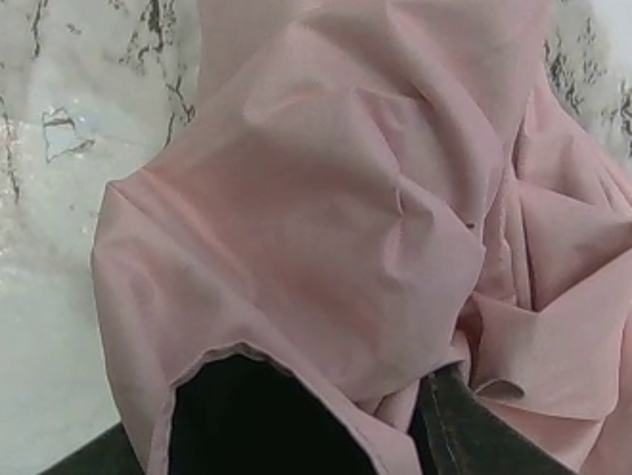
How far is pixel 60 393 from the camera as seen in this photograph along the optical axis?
0.17 m

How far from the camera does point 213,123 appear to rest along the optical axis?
98mm

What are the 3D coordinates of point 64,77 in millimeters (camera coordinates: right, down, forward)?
(-48, -31, 148)

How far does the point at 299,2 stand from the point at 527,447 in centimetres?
6.6

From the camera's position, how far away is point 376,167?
9.2cm

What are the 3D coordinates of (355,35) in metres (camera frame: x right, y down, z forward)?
(0.005, -0.026, 0.099)

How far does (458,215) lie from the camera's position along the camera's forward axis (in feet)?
0.33

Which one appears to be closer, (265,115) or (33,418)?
(265,115)

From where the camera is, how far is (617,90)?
0.523 feet

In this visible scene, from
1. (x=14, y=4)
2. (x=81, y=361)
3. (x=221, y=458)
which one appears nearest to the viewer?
(x=221, y=458)

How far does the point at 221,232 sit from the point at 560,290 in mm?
62

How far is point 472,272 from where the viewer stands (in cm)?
10.4

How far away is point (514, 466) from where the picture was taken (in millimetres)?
76

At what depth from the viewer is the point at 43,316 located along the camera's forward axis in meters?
0.16

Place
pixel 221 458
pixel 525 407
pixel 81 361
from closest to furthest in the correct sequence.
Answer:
pixel 221 458
pixel 525 407
pixel 81 361

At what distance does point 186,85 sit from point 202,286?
70 millimetres

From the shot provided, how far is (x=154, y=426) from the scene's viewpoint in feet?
0.28

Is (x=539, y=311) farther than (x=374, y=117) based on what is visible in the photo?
Yes

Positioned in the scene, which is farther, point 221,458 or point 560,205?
point 560,205

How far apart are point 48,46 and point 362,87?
7.7 cm

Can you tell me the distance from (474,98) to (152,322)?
0.176ft

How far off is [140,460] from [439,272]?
1.69 inches

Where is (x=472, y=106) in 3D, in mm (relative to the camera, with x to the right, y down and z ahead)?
(22, -18, 105)
